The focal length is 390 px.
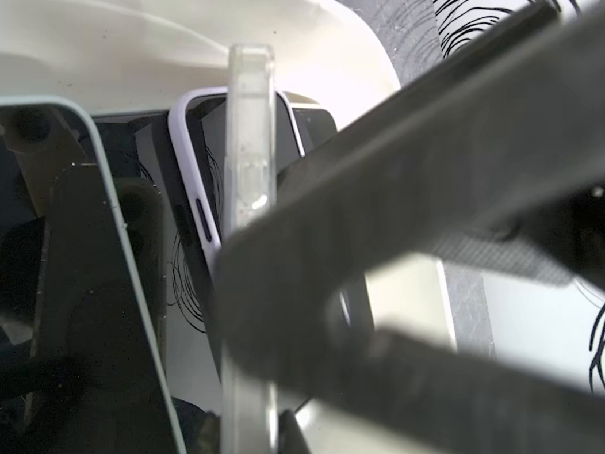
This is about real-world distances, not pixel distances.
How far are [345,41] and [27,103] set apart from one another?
6.69 inches

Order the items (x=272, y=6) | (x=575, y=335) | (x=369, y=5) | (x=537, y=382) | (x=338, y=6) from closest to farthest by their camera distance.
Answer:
(x=537, y=382)
(x=272, y=6)
(x=338, y=6)
(x=369, y=5)
(x=575, y=335)

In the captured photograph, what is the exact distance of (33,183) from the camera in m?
0.105

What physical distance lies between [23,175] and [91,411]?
0.071 meters

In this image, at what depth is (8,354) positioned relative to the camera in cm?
9.7

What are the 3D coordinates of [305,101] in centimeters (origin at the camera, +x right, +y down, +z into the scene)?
(0.0, -7.6, 24.9)

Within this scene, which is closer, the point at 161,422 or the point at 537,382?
the point at 537,382

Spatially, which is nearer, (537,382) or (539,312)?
(537,382)

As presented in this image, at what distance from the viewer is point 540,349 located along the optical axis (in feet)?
2.051

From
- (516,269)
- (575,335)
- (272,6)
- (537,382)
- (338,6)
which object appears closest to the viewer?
(537,382)

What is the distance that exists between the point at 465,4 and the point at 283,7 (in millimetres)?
571

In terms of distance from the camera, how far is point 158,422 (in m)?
0.130

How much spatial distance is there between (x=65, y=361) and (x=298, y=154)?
145 mm

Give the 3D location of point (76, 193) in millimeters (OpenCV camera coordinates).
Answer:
(-73, -10, 114)

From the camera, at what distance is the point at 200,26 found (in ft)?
0.561

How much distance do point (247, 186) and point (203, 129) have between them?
0.319ft

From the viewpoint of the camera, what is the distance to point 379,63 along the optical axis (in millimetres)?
239

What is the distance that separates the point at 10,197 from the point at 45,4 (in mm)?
71

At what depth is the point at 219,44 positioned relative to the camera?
190 millimetres

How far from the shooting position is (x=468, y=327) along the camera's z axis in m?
0.533

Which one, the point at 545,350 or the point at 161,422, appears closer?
the point at 161,422

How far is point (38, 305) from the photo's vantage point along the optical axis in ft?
0.339

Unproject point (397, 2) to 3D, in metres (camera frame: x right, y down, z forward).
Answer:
(0.113, -0.260, 0.488)
